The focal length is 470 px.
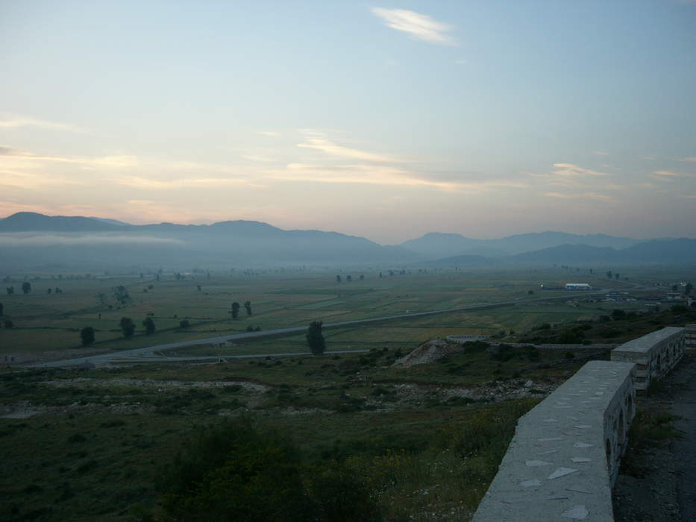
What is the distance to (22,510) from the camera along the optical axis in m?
14.5

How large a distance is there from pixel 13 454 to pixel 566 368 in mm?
25621

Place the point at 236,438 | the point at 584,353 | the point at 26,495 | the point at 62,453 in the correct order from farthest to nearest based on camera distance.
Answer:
the point at 584,353
the point at 62,453
the point at 26,495
the point at 236,438

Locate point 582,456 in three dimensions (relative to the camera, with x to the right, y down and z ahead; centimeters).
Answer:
(332, 276, 665)

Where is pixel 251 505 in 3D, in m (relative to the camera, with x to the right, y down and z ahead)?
(-1.53, 3.86, 7.41)

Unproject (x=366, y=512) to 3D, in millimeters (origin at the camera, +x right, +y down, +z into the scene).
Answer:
(307, 4147, 7750)

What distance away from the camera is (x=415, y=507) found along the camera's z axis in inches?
339

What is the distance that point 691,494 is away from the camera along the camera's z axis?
8.19m

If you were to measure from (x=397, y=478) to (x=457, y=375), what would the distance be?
1809 centimetres

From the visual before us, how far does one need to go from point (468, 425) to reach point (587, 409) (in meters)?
4.31

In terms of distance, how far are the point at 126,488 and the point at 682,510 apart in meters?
15.3

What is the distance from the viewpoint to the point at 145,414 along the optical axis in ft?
83.6

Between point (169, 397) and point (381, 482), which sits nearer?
point (381, 482)

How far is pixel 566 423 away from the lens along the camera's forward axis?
818cm

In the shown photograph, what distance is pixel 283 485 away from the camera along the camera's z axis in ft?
25.7

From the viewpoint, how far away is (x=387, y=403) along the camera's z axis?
23.1m

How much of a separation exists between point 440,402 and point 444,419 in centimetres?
442

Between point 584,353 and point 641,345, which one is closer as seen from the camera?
point 641,345

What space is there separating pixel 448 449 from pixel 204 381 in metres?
28.9

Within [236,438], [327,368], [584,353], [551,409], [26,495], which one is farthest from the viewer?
[327,368]

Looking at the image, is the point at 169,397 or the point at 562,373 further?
the point at 169,397

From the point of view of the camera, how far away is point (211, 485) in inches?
348

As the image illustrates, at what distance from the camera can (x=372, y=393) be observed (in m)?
25.7
